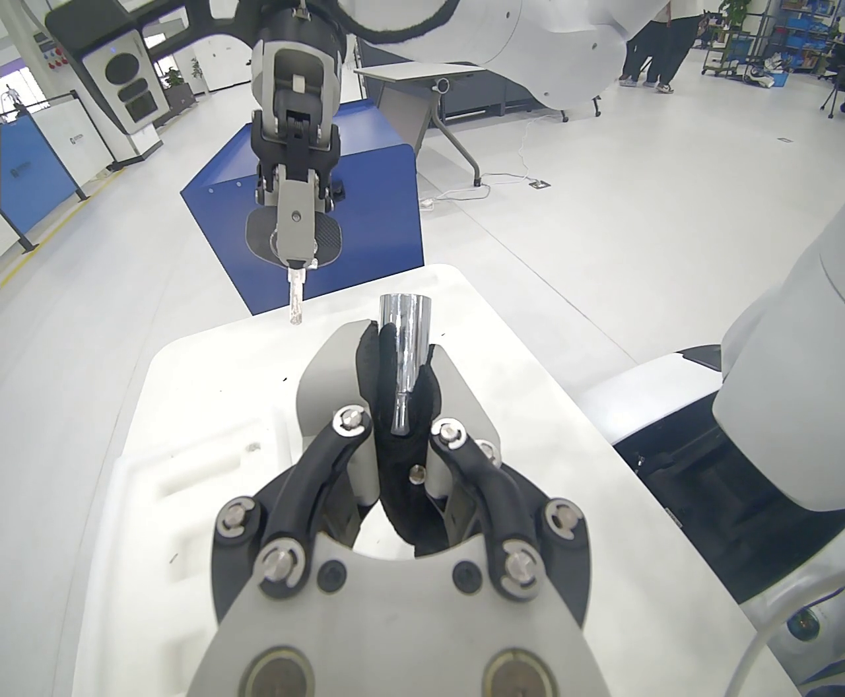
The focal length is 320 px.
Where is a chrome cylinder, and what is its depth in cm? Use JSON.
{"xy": [409, 313], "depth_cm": 11.3}
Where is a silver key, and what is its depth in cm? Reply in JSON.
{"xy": [294, 274], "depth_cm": 19.7}
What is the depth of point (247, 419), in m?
0.40
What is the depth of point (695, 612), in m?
0.24
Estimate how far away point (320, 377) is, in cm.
9.4
